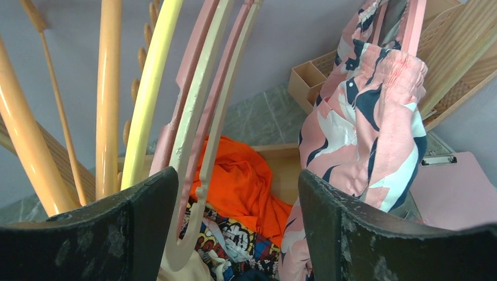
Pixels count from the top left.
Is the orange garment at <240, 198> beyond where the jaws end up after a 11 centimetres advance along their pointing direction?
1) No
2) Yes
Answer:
2
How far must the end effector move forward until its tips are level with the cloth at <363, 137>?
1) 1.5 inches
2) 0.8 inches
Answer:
1
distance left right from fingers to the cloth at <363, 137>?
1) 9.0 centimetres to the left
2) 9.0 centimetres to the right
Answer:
2
